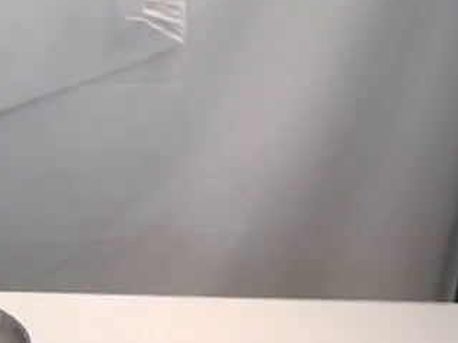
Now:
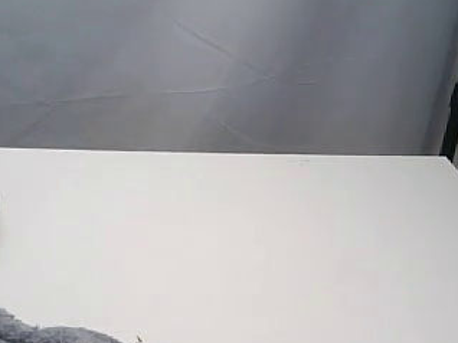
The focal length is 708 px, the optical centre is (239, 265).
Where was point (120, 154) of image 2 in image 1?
[146, 300]
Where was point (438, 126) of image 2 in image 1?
[453, 265]
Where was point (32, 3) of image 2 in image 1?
[70, 153]
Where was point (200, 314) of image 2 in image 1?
out of view
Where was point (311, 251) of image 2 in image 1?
out of view
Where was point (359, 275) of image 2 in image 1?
out of view
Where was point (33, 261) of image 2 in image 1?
out of view
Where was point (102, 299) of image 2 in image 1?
out of view
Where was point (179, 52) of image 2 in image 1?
[204, 196]
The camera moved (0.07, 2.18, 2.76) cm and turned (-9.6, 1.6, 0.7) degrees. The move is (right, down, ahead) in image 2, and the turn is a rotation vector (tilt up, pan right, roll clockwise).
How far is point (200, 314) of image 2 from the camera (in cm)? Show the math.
Same point in image 1: out of view, so can't triangulate
Depth: about 45.0 cm
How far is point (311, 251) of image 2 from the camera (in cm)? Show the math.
Same point in image 1: out of view, so can't triangulate
Depth: about 52.8 cm
